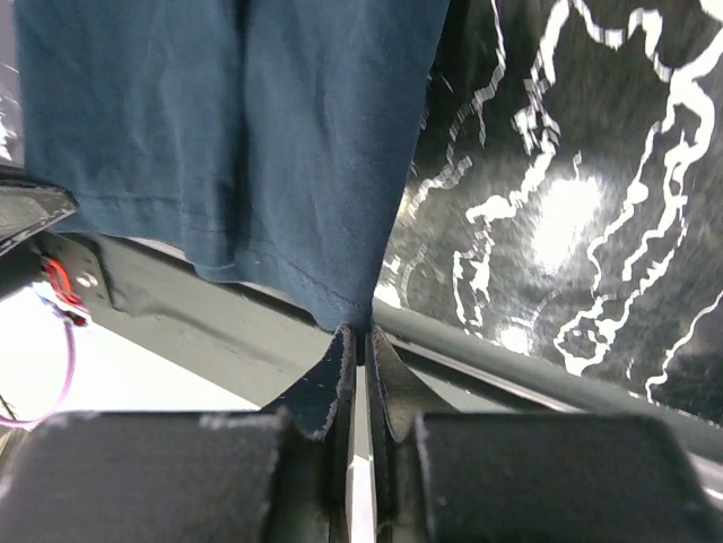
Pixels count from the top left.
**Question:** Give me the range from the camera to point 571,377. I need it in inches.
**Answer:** Close to 9.4 in.

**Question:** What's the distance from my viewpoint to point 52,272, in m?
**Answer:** I'd estimate 0.423 m.

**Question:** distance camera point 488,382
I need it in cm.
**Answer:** Roughly 26.9 cm from the viewpoint.

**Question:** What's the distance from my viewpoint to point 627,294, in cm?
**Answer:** Depth: 20.1 cm.

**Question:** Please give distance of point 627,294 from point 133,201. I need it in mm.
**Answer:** The distance is about 246 mm.

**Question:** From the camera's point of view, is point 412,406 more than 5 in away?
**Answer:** no

